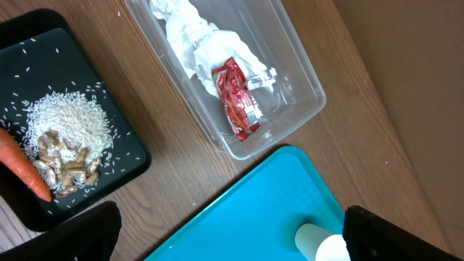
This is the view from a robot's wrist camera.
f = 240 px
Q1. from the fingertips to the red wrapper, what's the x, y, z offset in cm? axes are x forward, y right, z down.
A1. (30.2, 1.9, -6.3)

